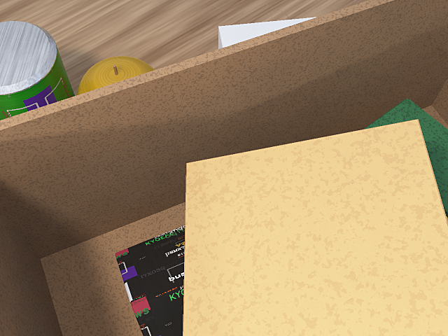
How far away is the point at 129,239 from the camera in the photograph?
0.428 m

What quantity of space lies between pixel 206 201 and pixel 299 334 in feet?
0.316

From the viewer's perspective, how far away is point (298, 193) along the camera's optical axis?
0.962ft

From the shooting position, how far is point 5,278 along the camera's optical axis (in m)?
0.285

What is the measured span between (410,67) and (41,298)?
33.6 cm

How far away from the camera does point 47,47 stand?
0.391m

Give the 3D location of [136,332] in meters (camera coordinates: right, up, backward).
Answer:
(-0.066, -0.125, -0.390)

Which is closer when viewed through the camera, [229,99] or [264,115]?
[229,99]

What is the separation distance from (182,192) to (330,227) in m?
0.179

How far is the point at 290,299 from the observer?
0.263m

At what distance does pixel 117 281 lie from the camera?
1.344ft

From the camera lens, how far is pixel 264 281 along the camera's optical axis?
0.272 metres

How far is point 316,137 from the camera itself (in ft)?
1.487

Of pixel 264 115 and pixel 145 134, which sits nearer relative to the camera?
pixel 145 134

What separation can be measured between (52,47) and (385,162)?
10.27 inches

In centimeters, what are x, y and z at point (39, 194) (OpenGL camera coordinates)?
(-12.3, -1.8, -34.5)

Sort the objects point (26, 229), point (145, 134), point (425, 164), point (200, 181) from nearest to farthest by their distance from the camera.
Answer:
point (425, 164), point (200, 181), point (145, 134), point (26, 229)

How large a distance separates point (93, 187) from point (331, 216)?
174mm

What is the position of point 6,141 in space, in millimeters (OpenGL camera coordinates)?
(-122, 15, -289)

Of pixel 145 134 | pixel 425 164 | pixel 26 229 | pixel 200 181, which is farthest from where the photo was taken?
pixel 26 229

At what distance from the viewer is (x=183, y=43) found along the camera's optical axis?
544mm

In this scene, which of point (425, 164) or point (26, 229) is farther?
point (26, 229)

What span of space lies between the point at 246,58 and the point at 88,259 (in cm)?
21.3
